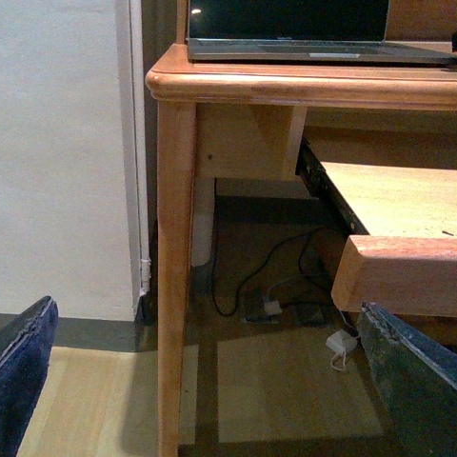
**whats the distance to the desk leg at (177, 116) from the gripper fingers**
29.1 cm

